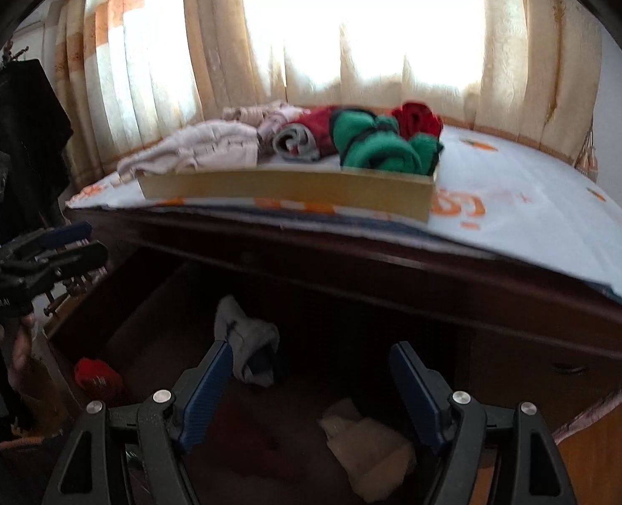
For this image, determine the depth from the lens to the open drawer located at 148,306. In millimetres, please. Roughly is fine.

It's roughly 331 millimetres from the lens.

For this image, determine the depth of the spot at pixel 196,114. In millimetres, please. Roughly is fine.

It's roughly 753 millimetres from the lens.

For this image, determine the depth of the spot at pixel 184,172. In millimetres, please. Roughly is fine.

It's roughly 199 millimetres from the lens.

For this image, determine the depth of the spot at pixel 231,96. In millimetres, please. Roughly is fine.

It's roughly 659 millimetres from the lens.

